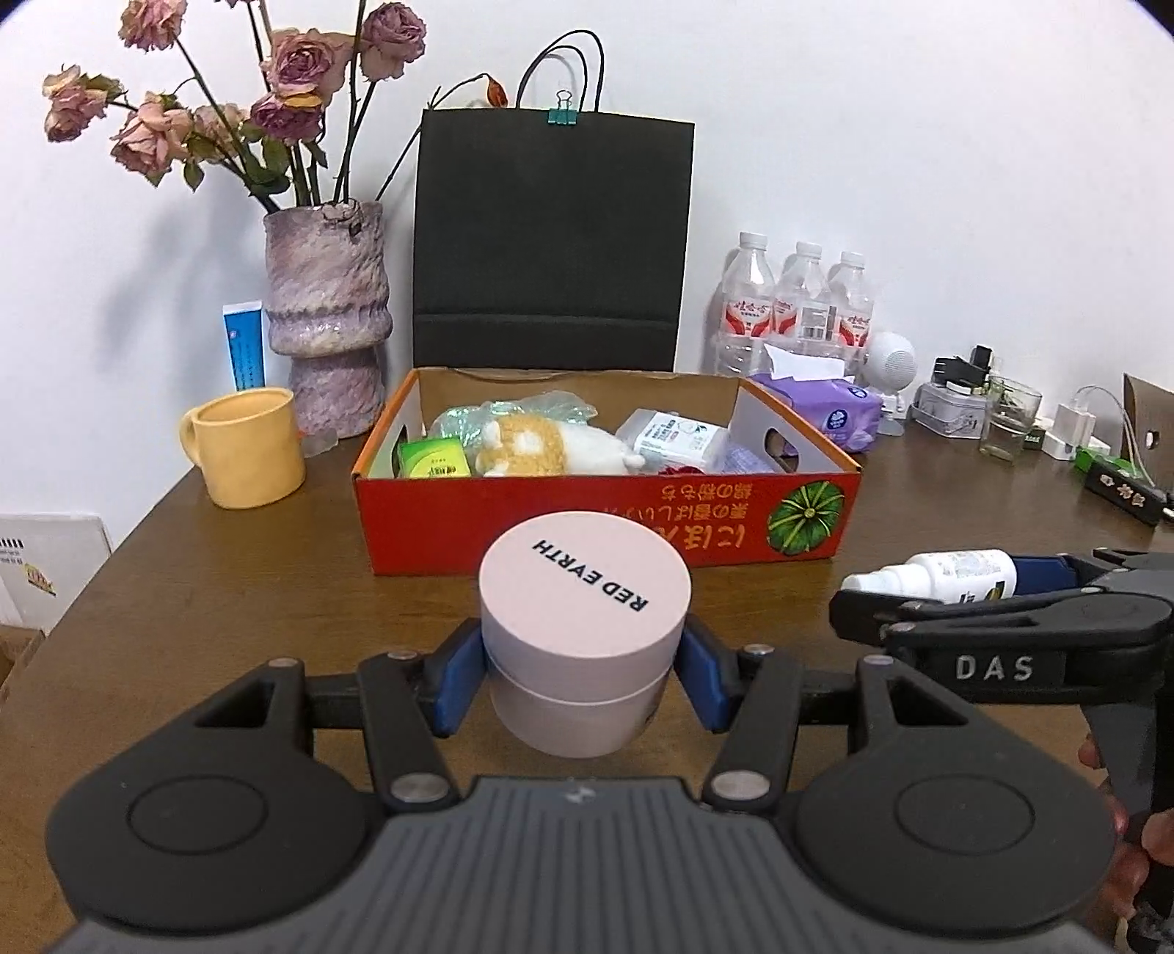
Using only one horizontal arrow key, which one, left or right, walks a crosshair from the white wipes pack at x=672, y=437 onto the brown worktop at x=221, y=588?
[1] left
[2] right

[1] left

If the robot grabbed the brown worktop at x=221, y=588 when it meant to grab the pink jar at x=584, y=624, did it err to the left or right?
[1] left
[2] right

[1] left

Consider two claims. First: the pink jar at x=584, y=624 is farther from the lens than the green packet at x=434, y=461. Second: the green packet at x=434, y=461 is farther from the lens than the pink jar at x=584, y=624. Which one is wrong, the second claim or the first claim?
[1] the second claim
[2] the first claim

[2] the first claim

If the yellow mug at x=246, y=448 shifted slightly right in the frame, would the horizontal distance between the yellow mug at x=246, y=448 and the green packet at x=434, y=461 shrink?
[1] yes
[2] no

[1] yes

